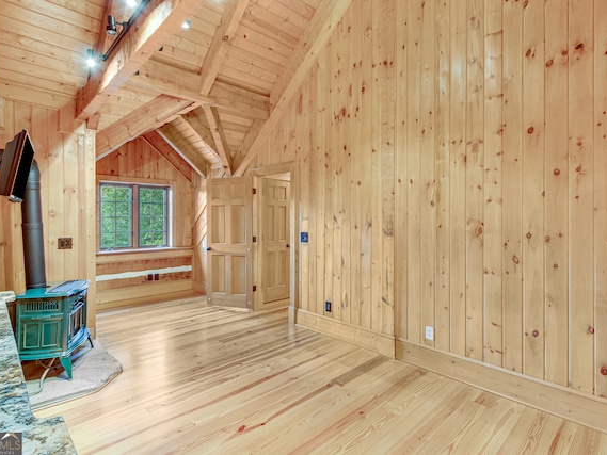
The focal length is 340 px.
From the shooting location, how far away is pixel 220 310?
520 centimetres

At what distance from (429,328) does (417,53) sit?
101 inches

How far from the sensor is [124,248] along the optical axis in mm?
5875

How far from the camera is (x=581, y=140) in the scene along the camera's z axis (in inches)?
93.8

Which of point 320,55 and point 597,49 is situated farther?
point 320,55

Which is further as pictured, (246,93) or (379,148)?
(246,93)

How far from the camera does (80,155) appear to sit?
12.1ft

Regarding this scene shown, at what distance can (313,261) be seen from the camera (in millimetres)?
4325

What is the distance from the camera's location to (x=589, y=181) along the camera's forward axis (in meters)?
2.36

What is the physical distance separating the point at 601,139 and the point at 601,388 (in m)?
1.66

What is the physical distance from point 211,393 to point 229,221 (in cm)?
301

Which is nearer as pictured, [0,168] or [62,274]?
[0,168]

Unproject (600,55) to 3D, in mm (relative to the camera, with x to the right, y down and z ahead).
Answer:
(1969, -1142, 2314)

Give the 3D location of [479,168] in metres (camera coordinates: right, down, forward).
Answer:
(1.44, -0.48, 2.84)

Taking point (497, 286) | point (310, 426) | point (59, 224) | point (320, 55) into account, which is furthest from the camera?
point (320, 55)

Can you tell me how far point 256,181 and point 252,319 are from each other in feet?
6.62

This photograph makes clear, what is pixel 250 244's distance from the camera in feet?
16.9

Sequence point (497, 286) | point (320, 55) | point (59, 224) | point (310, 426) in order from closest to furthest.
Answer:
point (310, 426) < point (497, 286) < point (59, 224) < point (320, 55)

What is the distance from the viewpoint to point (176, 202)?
639cm

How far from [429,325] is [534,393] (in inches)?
34.9

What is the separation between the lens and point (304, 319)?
4.41m

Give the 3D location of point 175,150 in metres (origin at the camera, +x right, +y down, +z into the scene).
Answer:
(-2.37, -1.42, 6.24)

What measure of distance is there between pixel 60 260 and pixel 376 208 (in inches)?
133
